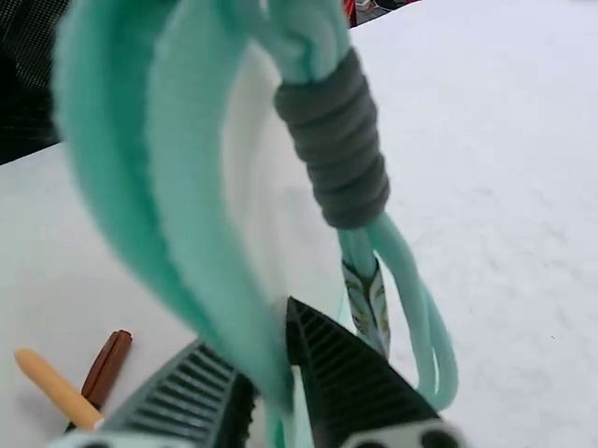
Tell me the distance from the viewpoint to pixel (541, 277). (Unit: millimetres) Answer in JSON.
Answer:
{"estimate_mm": 224}
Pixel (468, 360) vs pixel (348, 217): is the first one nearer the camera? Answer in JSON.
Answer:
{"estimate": false}
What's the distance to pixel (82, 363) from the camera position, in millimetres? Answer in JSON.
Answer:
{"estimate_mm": 221}
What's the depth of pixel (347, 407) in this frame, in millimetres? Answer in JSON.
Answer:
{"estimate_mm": 82}
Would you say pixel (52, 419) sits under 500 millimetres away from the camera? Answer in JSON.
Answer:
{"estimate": true}
